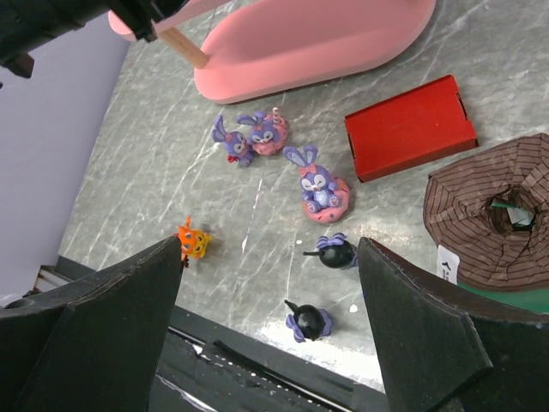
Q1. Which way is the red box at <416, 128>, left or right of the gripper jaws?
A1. Right

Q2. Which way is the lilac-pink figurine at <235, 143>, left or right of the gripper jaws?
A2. Left

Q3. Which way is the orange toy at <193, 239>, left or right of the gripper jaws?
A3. Left

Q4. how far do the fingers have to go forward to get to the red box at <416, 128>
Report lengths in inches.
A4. About 8.7 in

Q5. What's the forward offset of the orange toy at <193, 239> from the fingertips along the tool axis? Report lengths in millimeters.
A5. About 178 mm

